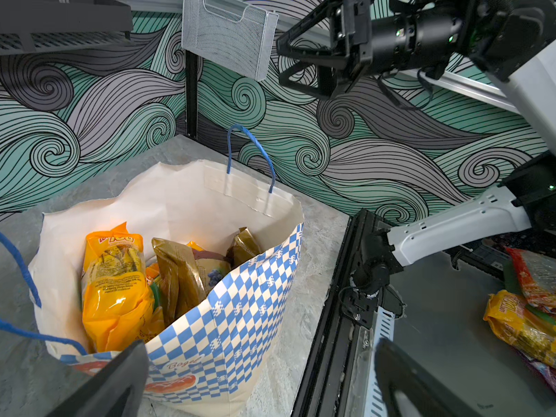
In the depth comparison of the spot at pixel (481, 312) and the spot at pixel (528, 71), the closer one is the spot at pixel (528, 71).
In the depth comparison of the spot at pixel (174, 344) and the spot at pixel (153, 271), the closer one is the spot at pixel (174, 344).
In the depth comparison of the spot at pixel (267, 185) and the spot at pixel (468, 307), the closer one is the spot at pixel (267, 185).
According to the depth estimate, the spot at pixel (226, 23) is 627 mm from the camera.
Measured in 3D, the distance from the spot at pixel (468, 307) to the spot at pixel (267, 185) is 639 mm.
